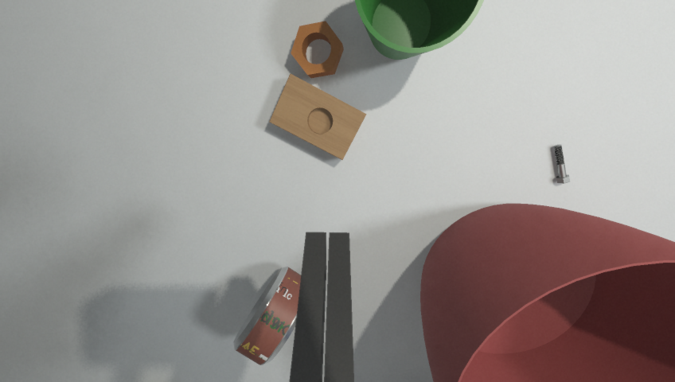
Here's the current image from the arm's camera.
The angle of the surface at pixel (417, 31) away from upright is 90°.
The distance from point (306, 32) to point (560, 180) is 26.2 cm.
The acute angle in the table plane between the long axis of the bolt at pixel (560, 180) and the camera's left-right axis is 72°.
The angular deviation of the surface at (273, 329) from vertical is 66°.
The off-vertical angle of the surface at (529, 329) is 90°.
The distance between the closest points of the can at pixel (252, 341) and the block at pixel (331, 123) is 11.7 cm.
